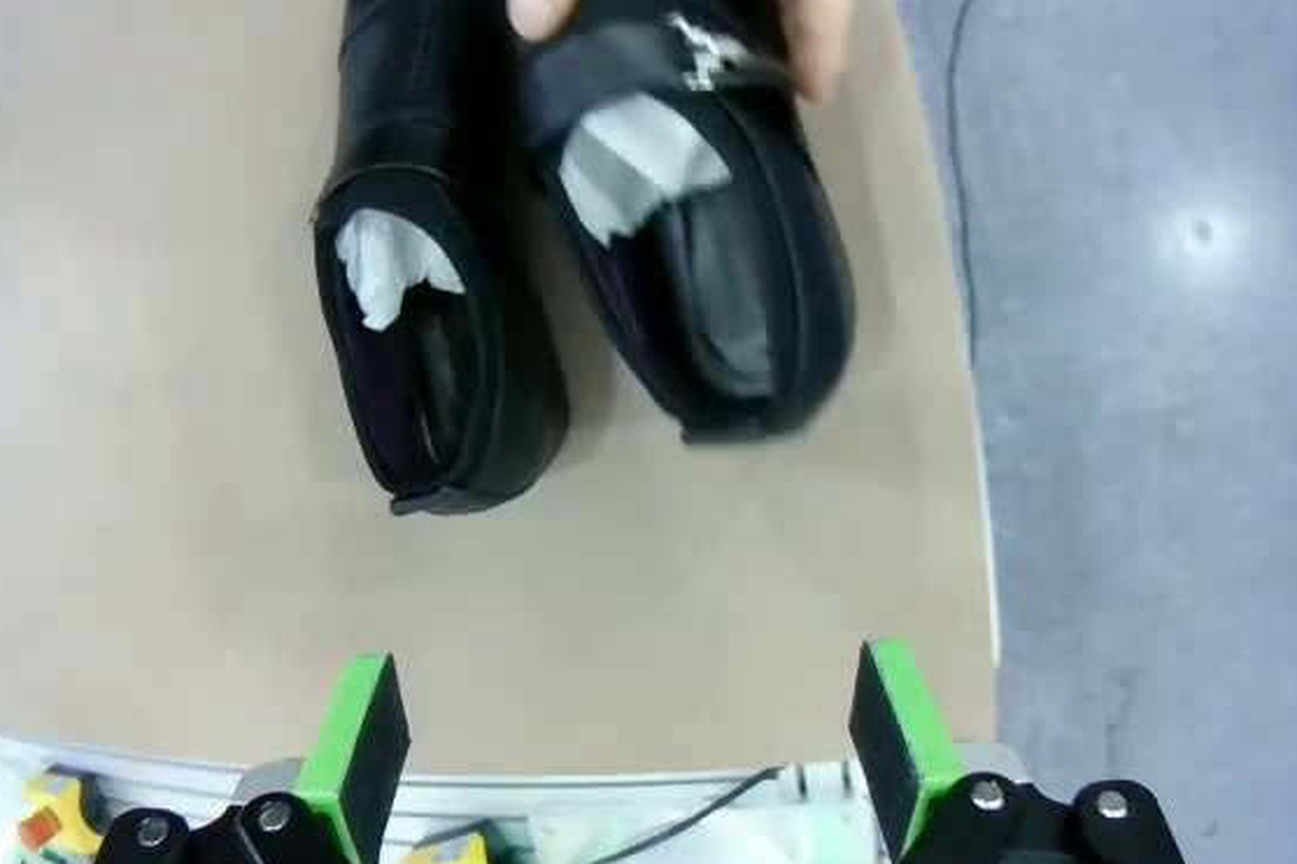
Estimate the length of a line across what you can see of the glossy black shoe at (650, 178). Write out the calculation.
Physical size ≈ 8.0 cm
Endpoints: (555, 203), (801, 140)
Size in pixels = √((801 − 555)² + (203 − 140)²) = 254 px
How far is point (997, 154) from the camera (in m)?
1.13
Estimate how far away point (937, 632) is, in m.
0.35
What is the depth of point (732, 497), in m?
0.36
